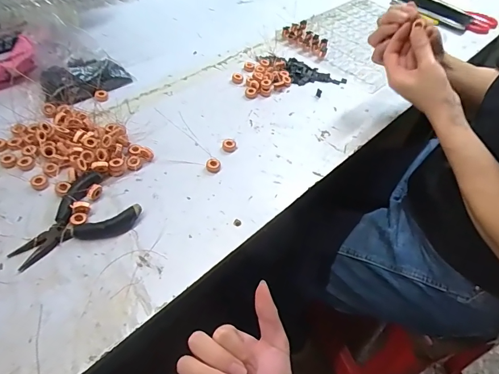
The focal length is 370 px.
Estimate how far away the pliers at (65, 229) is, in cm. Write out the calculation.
Opposite edges: (104, 175), (18, 271)
Real span across the view: about 14.0 cm
Apparent span = sqrt((104 - 18)^2 + (271 - 175)^2) = 129 px
Distance = focal length * real span / apparent span = 370 * 14.0 / 129 = 40.2 cm
